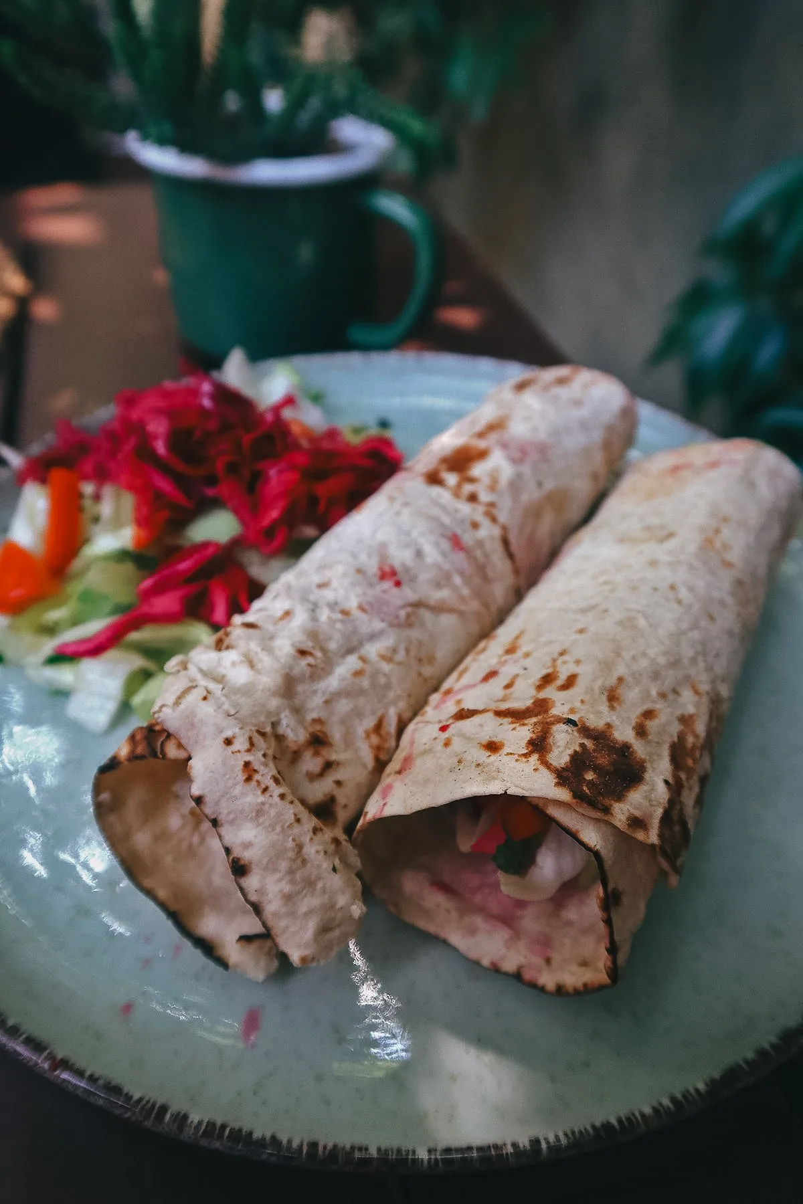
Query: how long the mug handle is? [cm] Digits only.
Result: 5.5
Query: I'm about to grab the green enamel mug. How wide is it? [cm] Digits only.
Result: 8.5
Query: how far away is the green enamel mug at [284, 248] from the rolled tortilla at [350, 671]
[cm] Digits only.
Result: 18.5
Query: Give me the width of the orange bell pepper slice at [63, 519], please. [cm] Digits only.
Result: 1.0
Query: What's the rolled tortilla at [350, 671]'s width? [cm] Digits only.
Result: 4.4
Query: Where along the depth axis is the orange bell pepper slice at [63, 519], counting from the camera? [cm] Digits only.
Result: 28.4
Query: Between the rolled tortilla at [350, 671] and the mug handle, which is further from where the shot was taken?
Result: mug handle
